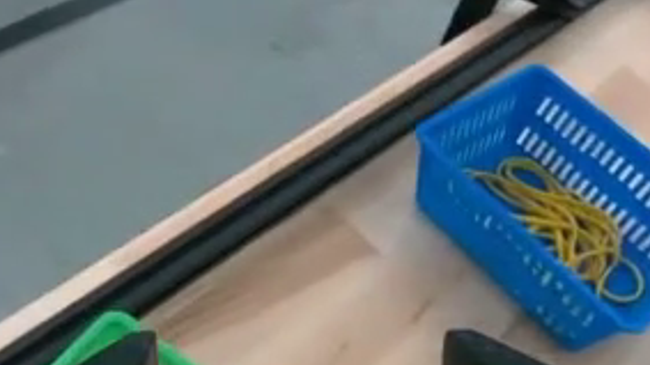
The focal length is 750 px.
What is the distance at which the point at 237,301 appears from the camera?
1.285ft

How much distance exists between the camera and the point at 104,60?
5.511 feet

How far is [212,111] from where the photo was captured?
1638 mm

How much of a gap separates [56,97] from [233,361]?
1356 millimetres

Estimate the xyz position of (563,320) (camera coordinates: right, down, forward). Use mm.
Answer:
(123, 73, 402)

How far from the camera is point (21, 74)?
1.607 m

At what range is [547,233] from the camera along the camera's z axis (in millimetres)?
457

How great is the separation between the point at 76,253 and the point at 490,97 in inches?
41.73

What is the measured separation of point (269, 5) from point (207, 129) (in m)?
0.471

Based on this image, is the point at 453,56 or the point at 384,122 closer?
the point at 384,122

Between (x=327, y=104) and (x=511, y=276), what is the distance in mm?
1312

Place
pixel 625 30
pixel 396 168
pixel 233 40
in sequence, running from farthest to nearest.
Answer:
1. pixel 233 40
2. pixel 625 30
3. pixel 396 168

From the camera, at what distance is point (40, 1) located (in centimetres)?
176.8

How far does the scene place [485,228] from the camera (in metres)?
0.414

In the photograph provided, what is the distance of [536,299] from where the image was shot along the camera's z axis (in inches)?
16.24

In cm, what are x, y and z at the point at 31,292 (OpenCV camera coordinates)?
(-52.5, 19.6, 126.7)

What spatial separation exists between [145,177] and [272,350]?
1.161 metres

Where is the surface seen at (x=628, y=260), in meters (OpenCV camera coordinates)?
(0.175, 0.046, 0.454)

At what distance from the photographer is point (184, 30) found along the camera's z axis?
1793 mm

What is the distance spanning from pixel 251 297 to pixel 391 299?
7.7 centimetres

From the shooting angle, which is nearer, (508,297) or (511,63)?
(508,297)

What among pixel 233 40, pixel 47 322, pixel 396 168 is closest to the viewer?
pixel 47 322
